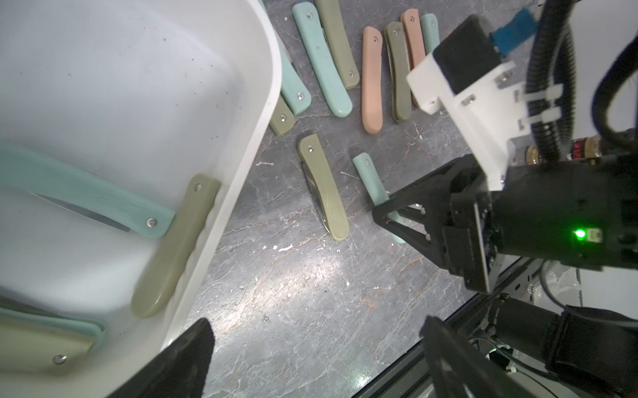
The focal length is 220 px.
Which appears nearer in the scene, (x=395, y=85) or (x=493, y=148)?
(x=493, y=148)

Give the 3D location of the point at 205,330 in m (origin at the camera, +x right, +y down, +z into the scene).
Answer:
(-0.044, 0.048, 0.089)

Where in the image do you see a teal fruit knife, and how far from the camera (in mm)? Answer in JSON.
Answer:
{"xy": [87, 193], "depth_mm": 143}

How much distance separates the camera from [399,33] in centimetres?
24.3

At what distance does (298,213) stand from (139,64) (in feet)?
0.512

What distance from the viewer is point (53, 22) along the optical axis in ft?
0.449

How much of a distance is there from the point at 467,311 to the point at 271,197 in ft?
1.023

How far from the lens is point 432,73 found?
0.137 metres

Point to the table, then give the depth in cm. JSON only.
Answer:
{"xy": [400, 159], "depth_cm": 26.0}

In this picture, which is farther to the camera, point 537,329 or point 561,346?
point 537,329

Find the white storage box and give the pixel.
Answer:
(241, 138)

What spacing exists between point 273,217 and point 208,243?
8.4 centimetres

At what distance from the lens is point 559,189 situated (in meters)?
0.119

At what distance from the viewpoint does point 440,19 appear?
0.282m

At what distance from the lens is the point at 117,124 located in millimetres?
151

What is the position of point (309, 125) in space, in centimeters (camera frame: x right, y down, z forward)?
(-0.6, -6.7, 21.2)

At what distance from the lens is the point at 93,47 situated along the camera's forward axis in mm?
145

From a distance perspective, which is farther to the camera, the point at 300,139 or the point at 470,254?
the point at 300,139

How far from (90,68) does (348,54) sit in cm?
20.0

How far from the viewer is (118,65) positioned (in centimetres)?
15.0
